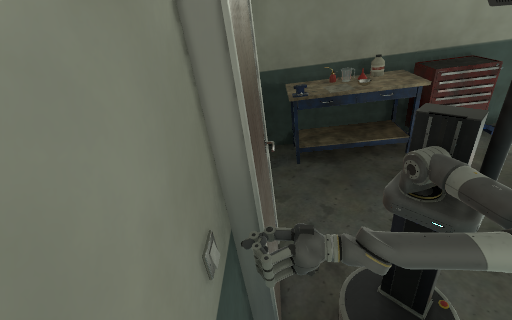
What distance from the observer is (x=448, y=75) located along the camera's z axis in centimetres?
283.5

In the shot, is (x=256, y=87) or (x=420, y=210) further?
(x=256, y=87)

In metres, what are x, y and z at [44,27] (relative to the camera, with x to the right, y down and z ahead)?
(-0.193, -0.121, 0.234)

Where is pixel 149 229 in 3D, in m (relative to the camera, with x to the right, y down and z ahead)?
(-0.157, 0.103, 0.378)

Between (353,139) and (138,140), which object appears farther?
(353,139)

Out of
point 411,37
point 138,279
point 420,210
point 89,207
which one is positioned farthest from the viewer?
point 411,37

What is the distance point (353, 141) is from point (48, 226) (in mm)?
3250

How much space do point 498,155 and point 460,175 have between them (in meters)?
0.199

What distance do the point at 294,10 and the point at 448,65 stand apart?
6.151 feet

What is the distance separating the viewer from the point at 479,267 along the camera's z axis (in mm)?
507

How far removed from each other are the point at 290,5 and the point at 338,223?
2485 mm

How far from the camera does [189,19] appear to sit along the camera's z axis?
1.953 ft

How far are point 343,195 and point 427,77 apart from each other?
1.745 meters

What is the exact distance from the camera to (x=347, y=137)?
3262 millimetres

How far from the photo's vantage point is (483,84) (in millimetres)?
2863

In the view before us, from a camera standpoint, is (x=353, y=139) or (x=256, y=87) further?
(x=353, y=139)

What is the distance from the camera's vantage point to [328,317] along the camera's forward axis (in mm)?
1654

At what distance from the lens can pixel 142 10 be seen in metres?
0.421

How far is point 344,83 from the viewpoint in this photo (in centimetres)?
306.2

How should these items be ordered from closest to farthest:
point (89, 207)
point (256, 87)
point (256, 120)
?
point (89, 207)
point (256, 120)
point (256, 87)

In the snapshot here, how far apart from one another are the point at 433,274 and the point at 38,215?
147.6 centimetres

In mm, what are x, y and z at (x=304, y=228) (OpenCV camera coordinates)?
(106, 150, 559)

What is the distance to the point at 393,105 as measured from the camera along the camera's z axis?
11.236 feet
